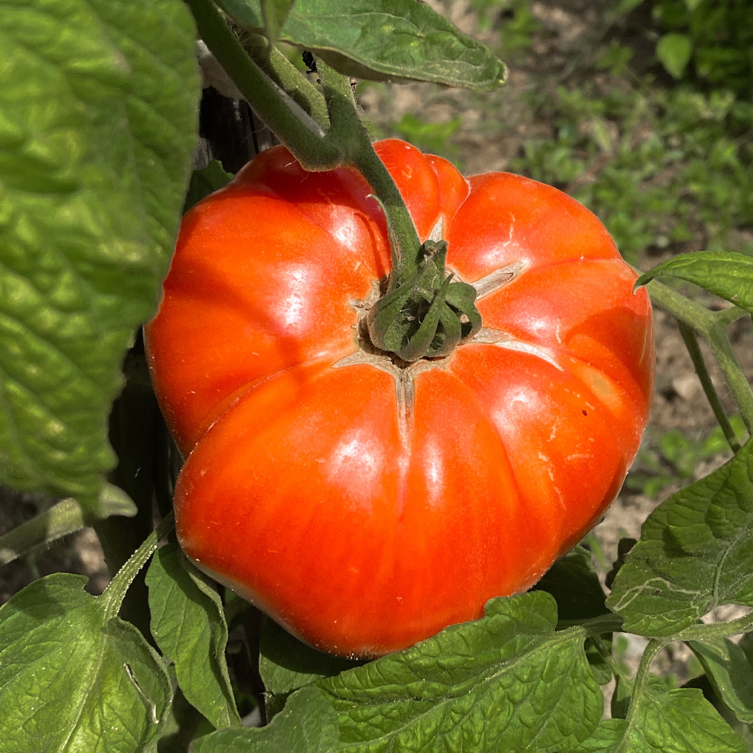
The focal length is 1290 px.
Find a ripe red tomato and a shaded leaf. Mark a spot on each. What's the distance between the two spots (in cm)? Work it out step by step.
Ripe red tomato: at (380, 433), depth: about 25.8 cm
Shaded leaf: at (191, 634), depth: about 27.7 cm
Difference in the image plane: about 6.0 cm
Depth difference = 27.7 - 25.8 = 1.9 cm
Total distance = sqrt(difference in the image plane^2 + depth difference^2) = sqrt(6.0^2 + 1.9^2) = 6.3 cm
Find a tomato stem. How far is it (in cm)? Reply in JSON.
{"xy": [709, 384], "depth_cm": 34.0}
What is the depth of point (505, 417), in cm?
26.5
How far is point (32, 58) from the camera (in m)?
0.182
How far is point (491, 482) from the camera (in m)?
0.262
